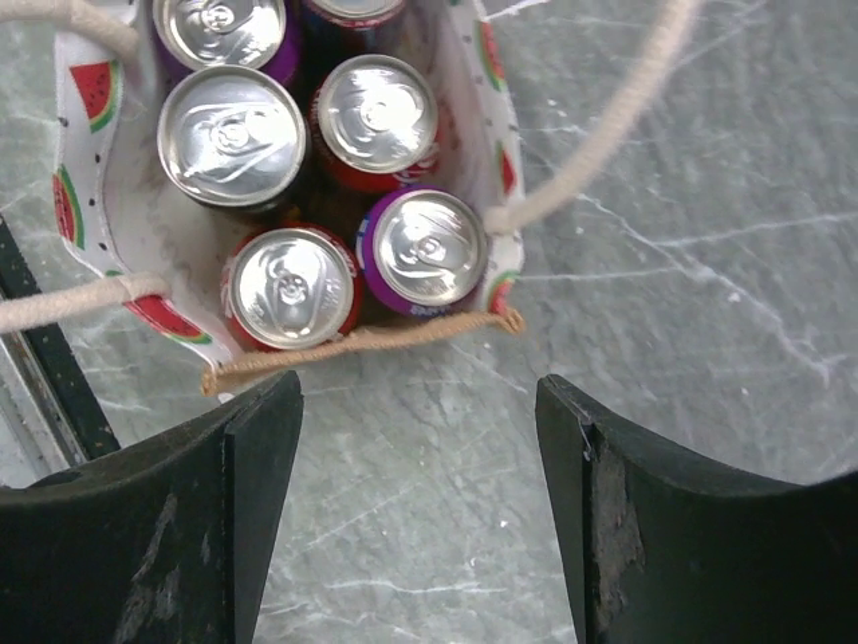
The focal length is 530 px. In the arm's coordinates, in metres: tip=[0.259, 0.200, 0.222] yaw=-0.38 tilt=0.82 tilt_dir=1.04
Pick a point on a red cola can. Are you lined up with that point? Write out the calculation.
Red cola can: at (290, 281)
Where the gripper would land if lowered vertically: (402, 346)
Offset right in the image: about -0.048 m
Offset up in the image: about 0.026 m
Image right, in the arm's axes = (cos(yaw), sin(yaw)) = (cos(-0.38), sin(-0.38)) = (0.929, -0.371)
Image up, in the arm's axes = (-sin(yaw), cos(yaw)) = (0.371, 0.929)
Move = offset right * image right + offset up * image up = -0.048 * (0.929, -0.371) + 0.026 * (0.371, 0.929) = (-0.035, 0.042) m
Target = tip + move = (0.259, 0.200) + (-0.035, 0.042) = (0.224, 0.242) m
Distance to move = sqrt((-0.035)^2 + 0.042^2) = 0.055 m
Lined up (within 0.02 m)? 0.055 >= 0.02, so no
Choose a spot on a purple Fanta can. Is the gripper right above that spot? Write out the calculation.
Purple Fanta can: at (421, 238)
Where the gripper would land if lowered vertically: (402, 346)
Offset right in the image: about 0.012 m
Offset up in the image: about 0.047 m
Image right, in the arm's axes = (cos(yaw), sin(yaw)) = (cos(-0.38), sin(-0.38)) = (0.929, -0.371)
Image up, in the arm's axes = (-sin(yaw), cos(yaw)) = (0.371, 0.929)
Move = offset right * image right + offset up * image up = 0.012 * (0.929, -0.371) + 0.047 * (0.371, 0.929) = (0.029, 0.039) m
Target = tip + move = (0.259, 0.200) + (0.029, 0.039) = (0.288, 0.239) m
Distance to move = sqrt(0.029^2 + 0.039^2) = 0.049 m
Lined up (within 0.02 m)? 0.049 >= 0.02, so no
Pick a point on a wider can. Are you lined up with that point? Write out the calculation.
Wider can: at (233, 141)
Where the gripper would land if lowered vertically: (402, 346)
Offset right in the image: about -0.066 m
Offset up in the image: about 0.080 m
Image right, in the arm's axes = (cos(yaw), sin(yaw)) = (cos(-0.38), sin(-0.38)) = (0.929, -0.371)
Image up, in the arm's axes = (-sin(yaw), cos(yaw)) = (0.371, 0.929)
Move = offset right * image right + offset up * image up = -0.066 * (0.929, -0.371) + 0.080 * (0.371, 0.929) = (-0.032, 0.099) m
Target = tip + move = (0.259, 0.200) + (-0.032, 0.099) = (0.227, 0.299) m
Distance to move = sqrt((-0.032)^2 + 0.099^2) = 0.104 m
Lined up (within 0.02 m)? 0.104 >= 0.02, so no
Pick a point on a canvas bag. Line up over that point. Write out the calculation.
Canvas bag: at (156, 248)
Where the gripper would land if lowered vertically: (402, 346)
Offset right in the image: about -0.107 m
Offset up in the image: about 0.040 m
Image right, in the arm's axes = (cos(yaw), sin(yaw)) = (cos(-0.38), sin(-0.38)) = (0.929, -0.371)
Image up, in the arm's axes = (-sin(yaw), cos(yaw)) = (0.371, 0.929)
Move = offset right * image right + offset up * image up = -0.107 * (0.929, -0.371) + 0.040 * (0.371, 0.929) = (-0.085, 0.077) m
Target = tip + move = (0.259, 0.200) + (-0.085, 0.077) = (0.174, 0.277) m
Distance to move = sqrt((-0.085)^2 + 0.077^2) = 0.115 m
Lined up before moving (within 0.02 m)? 0.115 >= 0.02, so no
